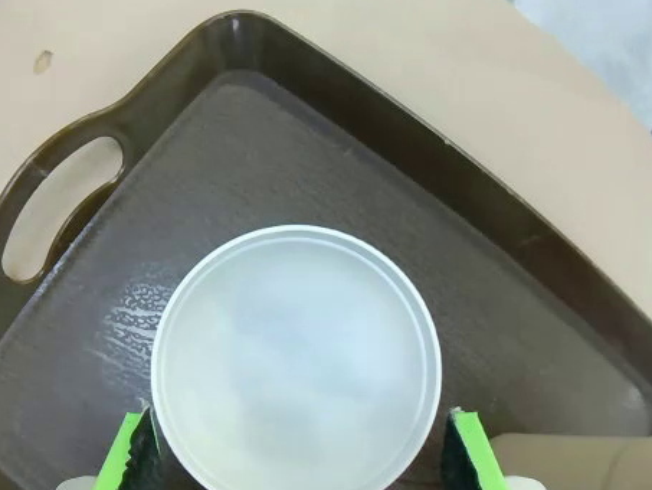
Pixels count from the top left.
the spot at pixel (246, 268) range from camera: 20.8 centimeters
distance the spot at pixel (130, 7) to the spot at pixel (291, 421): 24.4 centimeters
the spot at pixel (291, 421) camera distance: 21.3 centimeters
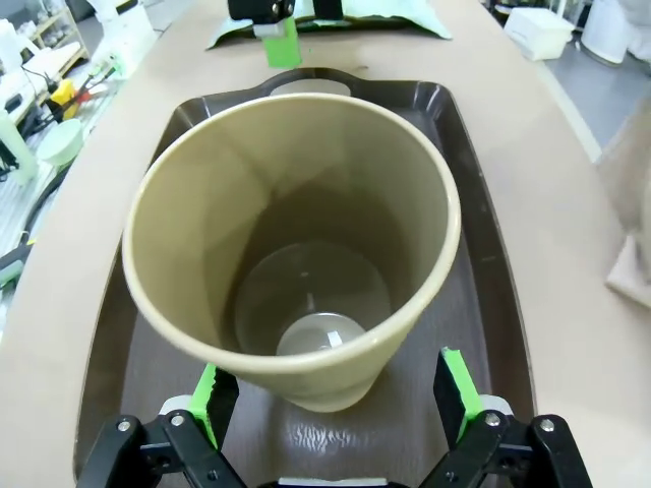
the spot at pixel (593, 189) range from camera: 28.3 centimeters
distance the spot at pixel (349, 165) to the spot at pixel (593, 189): 28.2 centimeters
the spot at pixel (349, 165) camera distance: 13.9 centimeters
